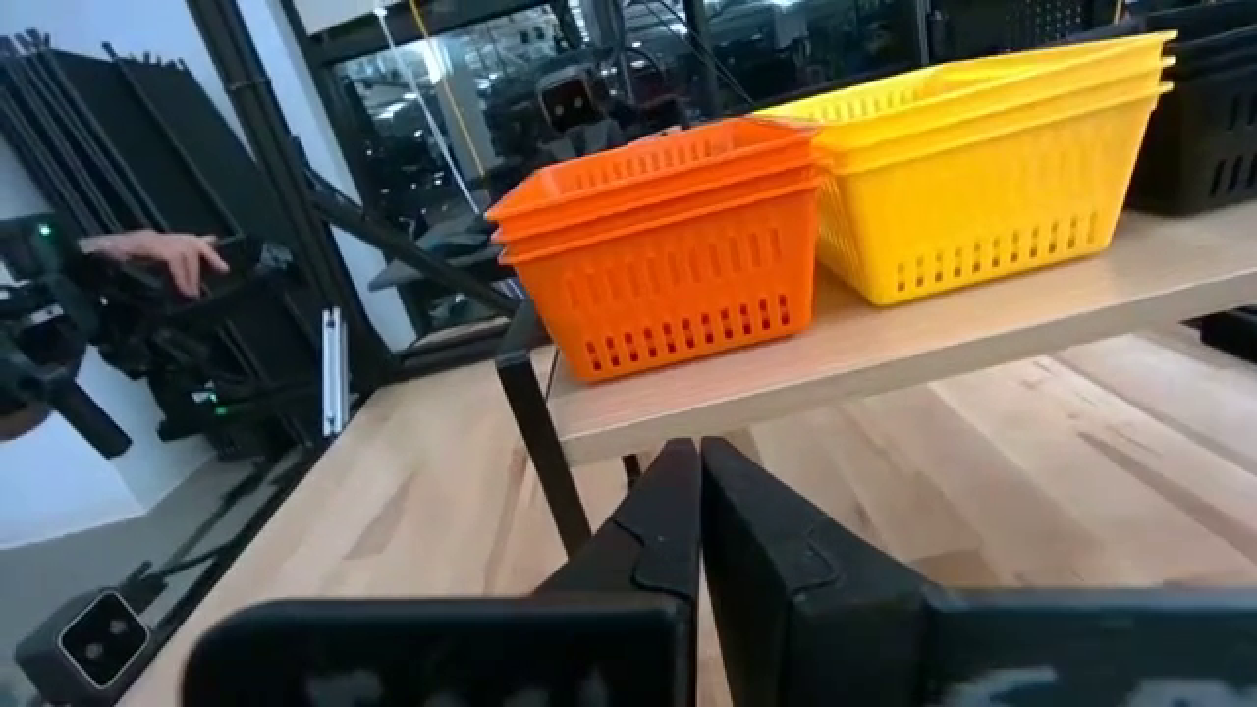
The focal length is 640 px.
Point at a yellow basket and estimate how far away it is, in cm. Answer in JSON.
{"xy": [971, 195], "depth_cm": 21.8}
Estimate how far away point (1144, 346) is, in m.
0.44
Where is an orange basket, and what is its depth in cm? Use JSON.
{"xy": [656, 232], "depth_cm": 20.9}
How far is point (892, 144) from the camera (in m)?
0.20
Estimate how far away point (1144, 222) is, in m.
0.26
